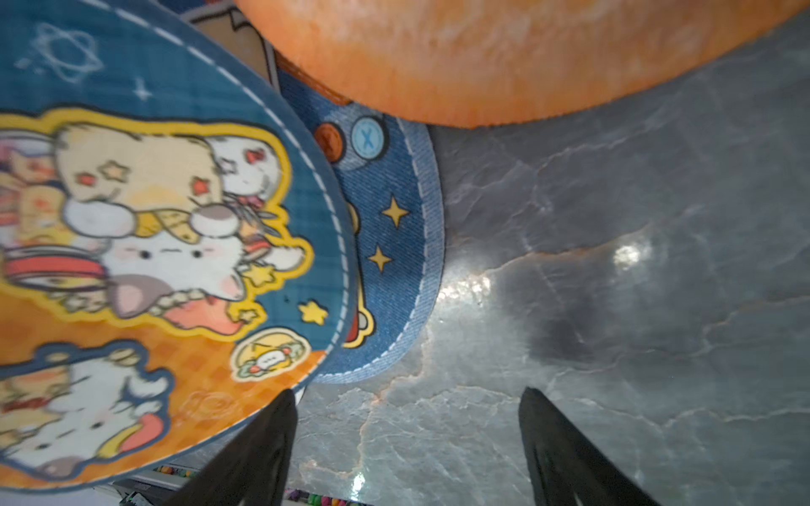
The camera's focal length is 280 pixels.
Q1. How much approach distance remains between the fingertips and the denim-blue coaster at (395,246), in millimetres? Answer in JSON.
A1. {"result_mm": 35}

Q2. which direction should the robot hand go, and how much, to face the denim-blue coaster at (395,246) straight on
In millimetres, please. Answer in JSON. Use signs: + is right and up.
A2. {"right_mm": -4, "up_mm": 40}

